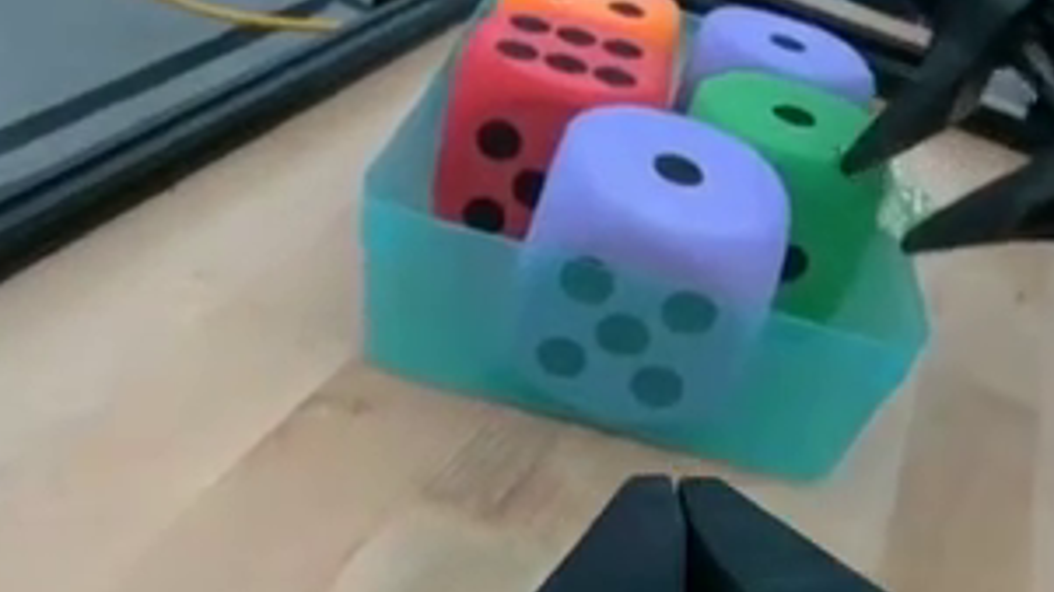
Tapping the green die seen at <796, 124> on its right edge sends it which way, away from the centre or toward the centre of the image?
Toward the centre.
If this image had been mistakenly mirrored left-to-right, on which side of the red die seen at <548, 64> would the green die seen at <796, 124> appear, right or left?
Left.
A card covers exactly one half of the image, left or right. Which half must it be if the part of the translucent green tray seen at <821, 380> is showing?
Left.
To slide the translucent green tray seen at <821, 380> away from the centre of the photo, which side of it should you push on, right or left?
Left.
